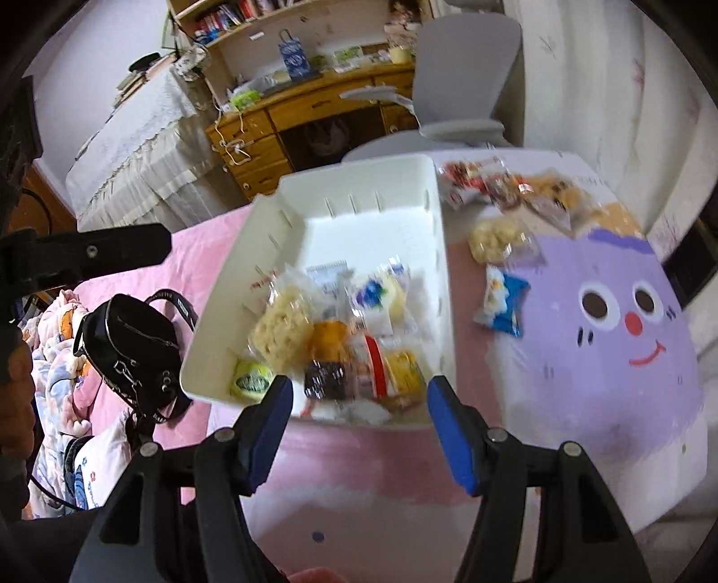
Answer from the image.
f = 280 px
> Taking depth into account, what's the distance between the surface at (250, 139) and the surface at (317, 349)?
roughly 1244 mm
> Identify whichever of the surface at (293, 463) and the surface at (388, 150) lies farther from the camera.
the surface at (388, 150)
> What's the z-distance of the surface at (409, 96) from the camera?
roughly 890 mm
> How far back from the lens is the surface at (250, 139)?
roughly 1051 mm
